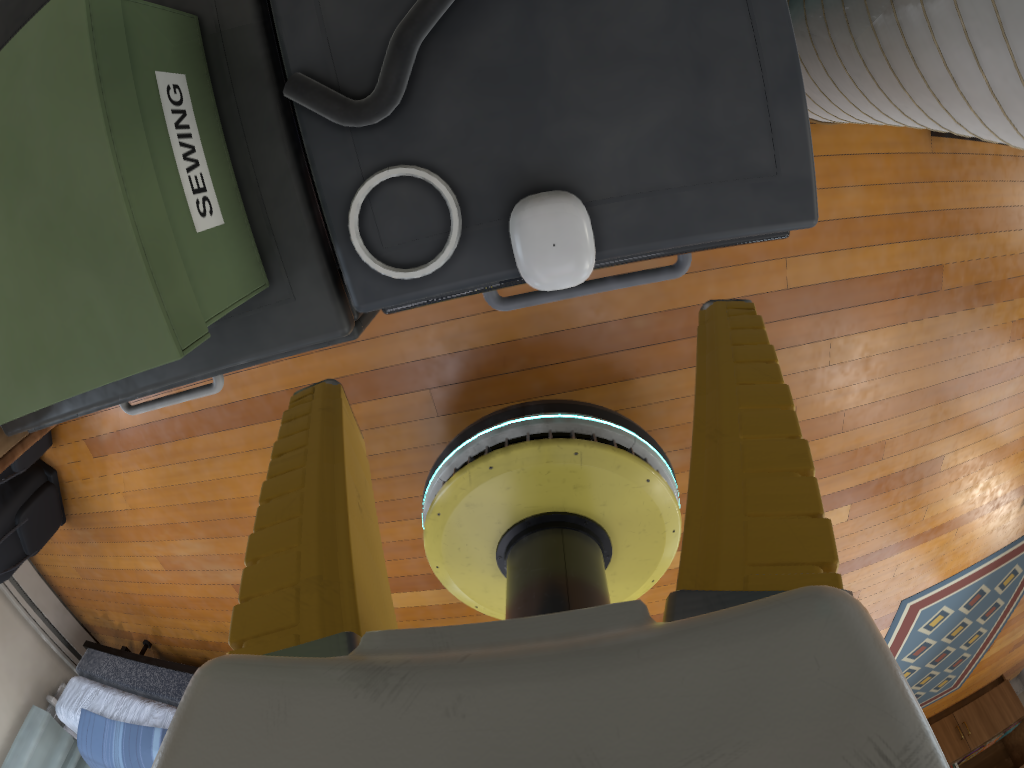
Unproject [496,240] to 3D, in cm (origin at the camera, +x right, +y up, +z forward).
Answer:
(-0.9, 8.3, 28.2)

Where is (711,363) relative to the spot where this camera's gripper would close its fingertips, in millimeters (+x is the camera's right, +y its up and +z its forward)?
(46, 2, -52)

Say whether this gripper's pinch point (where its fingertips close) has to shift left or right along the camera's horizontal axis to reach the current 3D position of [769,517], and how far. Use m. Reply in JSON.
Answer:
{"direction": "right", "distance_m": 0.035}

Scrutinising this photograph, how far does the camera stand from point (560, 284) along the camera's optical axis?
0.878 ft

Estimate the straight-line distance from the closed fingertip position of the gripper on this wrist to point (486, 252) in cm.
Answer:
13.9

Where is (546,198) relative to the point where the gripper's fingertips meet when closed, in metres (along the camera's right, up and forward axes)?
(0.015, 0.094, 0.080)

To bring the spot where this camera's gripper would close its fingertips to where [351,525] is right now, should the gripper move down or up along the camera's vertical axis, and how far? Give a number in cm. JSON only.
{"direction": "down", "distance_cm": 3.2}

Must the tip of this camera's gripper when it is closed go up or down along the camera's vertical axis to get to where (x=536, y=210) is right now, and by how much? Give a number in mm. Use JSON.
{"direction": "up", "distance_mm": 87}

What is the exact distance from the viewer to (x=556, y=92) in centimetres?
24.3

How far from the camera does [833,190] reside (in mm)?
778

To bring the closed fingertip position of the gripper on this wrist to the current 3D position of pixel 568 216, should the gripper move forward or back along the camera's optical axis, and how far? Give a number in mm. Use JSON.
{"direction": "forward", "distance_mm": 81}

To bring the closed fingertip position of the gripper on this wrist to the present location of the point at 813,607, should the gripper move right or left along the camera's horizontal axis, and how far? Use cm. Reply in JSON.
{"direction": "right", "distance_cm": 2.7}

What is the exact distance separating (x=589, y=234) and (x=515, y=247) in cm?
4.0

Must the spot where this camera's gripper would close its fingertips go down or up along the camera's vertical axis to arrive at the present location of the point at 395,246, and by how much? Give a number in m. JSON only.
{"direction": "up", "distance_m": 0.078}

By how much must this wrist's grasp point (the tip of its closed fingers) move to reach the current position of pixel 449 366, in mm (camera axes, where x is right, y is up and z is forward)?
(-124, 31, 788)

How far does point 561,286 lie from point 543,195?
2.00 inches

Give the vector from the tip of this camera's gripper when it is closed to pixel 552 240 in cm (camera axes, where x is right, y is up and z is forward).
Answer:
(1.8, 7.2, 8.6)

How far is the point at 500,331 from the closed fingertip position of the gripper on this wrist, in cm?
76.2

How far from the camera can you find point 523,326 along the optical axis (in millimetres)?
919
